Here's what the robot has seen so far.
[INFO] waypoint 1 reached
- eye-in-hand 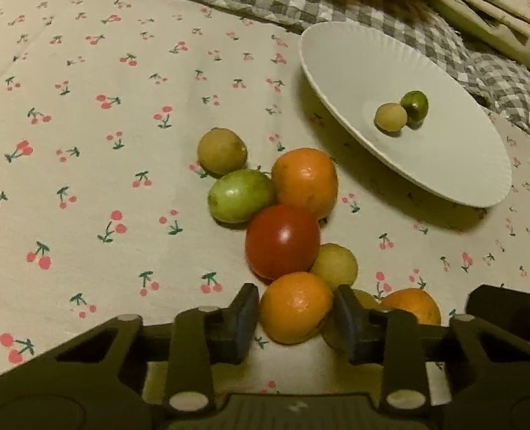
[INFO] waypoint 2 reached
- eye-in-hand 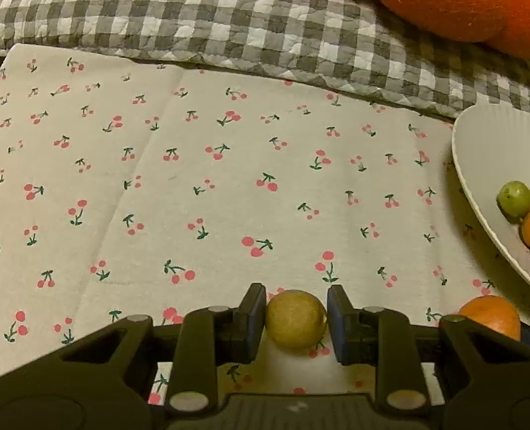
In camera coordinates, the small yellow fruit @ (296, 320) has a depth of 15.0 cm.
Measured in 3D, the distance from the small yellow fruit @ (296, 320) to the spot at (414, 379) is 8.6 cm.
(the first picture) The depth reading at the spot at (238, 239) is 19.1 cm.
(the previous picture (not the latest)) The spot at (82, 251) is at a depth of 16.0 cm.
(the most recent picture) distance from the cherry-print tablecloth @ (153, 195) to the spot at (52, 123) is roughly 11.2 cm
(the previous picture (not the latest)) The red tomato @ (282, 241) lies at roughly 16.9 cm from the camera.
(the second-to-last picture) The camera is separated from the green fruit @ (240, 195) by 18.3 cm.
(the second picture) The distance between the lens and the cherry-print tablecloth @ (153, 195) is 22.0 cm.
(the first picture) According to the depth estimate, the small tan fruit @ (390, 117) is 27.6 cm from the camera.
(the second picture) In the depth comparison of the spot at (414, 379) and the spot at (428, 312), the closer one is the spot at (414, 379).
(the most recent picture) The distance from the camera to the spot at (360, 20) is 28.9 cm.
